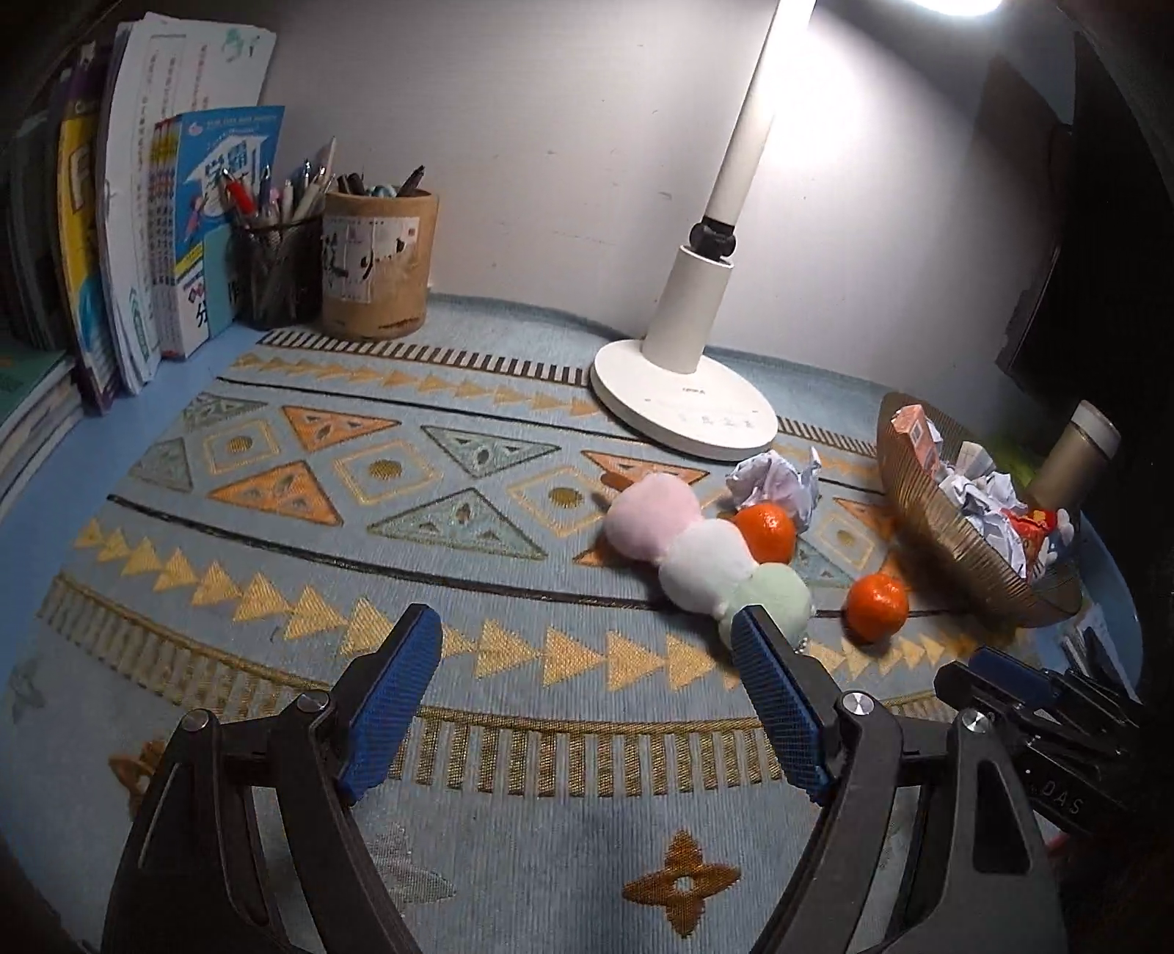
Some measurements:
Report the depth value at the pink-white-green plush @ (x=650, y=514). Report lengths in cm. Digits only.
20.8

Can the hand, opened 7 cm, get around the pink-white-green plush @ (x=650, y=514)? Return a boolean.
True

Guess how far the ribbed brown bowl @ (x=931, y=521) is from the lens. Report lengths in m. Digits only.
0.226

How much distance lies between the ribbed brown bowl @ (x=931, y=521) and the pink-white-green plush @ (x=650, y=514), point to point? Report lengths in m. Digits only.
0.195

